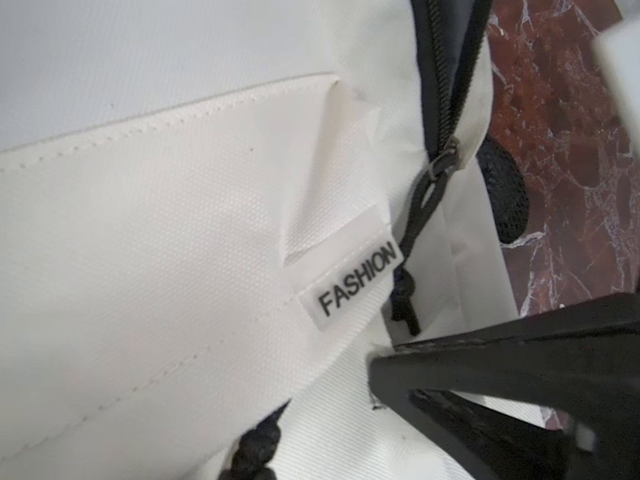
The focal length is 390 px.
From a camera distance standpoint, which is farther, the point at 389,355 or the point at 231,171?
the point at 389,355

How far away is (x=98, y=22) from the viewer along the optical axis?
82 millimetres

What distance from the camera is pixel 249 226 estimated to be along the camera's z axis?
9.7cm

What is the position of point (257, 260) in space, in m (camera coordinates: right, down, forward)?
(-0.017, 0.005, 0.097)

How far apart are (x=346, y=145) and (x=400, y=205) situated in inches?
1.51

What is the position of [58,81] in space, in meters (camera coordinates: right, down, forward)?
(-0.055, -0.032, 0.075)

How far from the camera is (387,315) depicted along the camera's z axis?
0.486 ft

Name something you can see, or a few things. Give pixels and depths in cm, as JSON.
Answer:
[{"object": "slider", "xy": [442, 157], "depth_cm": 15.6}]

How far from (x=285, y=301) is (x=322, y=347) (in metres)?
0.017

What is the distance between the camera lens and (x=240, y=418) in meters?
0.096

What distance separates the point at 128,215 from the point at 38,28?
41mm

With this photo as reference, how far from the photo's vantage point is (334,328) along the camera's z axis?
11.1 cm

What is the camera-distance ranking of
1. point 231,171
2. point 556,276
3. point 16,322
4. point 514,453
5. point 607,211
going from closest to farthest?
1. point 16,322
2. point 231,171
3. point 514,453
4. point 556,276
5. point 607,211

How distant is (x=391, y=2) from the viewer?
144mm

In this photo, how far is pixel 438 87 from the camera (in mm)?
151

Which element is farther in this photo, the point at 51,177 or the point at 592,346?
the point at 592,346

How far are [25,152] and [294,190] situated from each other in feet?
0.209

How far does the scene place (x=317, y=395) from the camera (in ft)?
0.415
